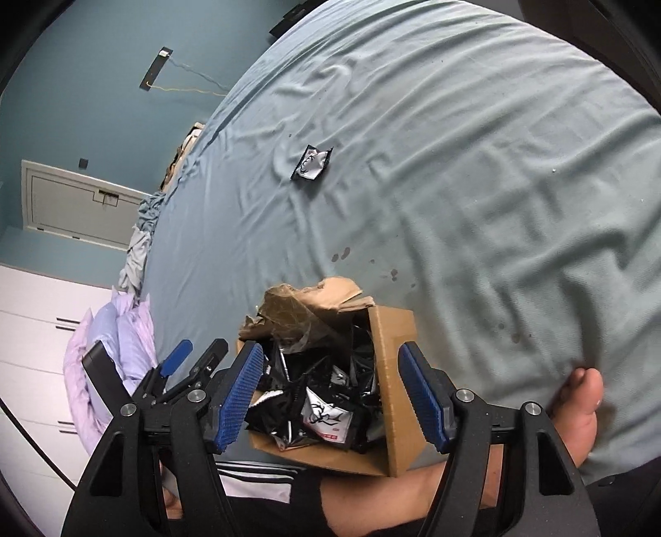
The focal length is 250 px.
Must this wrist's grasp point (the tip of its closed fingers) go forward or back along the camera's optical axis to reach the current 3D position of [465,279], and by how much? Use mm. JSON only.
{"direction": "forward", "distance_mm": 90}

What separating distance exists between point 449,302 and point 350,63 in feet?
1.517

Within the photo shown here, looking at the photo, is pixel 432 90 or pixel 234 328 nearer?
pixel 432 90

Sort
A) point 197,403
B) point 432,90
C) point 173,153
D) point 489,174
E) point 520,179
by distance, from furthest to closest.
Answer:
point 173,153 > point 432,90 > point 489,174 > point 520,179 > point 197,403

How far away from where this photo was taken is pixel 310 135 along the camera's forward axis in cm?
38.8

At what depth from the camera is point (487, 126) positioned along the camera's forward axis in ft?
0.675

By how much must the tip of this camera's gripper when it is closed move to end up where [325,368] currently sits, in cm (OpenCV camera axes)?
(-0.8, 5.9, 13.6)

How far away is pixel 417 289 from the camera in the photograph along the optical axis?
0.252m

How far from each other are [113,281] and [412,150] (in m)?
2.735

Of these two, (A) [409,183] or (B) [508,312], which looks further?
(A) [409,183]

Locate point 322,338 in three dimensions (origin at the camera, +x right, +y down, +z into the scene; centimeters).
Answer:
(-1.0, 6.0, 26.1)

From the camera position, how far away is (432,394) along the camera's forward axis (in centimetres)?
7.7

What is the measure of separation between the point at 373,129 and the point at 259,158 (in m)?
0.276

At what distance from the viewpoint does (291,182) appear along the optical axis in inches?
15.57

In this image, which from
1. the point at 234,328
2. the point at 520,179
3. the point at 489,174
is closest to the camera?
the point at 520,179

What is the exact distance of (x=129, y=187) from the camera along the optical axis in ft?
5.262

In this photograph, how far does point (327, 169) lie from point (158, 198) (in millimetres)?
1174

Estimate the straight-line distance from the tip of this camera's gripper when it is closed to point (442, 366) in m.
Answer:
0.153

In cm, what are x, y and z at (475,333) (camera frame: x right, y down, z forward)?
(13.5, 5.0, 20.8)

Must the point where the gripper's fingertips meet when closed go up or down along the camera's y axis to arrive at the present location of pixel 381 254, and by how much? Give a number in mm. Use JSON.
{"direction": "up", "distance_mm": 66}

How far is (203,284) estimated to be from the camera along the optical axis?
1.783 ft

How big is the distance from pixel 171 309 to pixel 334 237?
632mm

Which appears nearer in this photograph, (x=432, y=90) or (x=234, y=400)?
(x=234, y=400)

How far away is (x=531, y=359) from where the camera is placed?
167 mm

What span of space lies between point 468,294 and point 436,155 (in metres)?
0.158

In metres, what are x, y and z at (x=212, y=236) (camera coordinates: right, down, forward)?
(-0.284, -0.105, 0.553)

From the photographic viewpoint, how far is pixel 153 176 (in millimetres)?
1652
